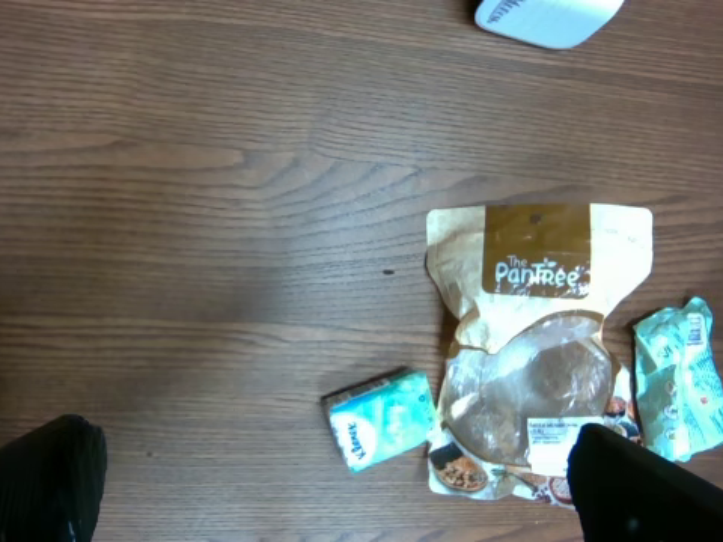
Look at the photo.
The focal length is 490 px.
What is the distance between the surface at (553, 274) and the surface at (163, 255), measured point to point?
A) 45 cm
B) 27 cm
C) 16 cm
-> B
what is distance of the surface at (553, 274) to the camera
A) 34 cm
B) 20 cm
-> A
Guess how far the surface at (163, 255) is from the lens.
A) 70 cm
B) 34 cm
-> B
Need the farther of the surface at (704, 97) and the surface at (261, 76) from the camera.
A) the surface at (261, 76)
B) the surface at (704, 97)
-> B
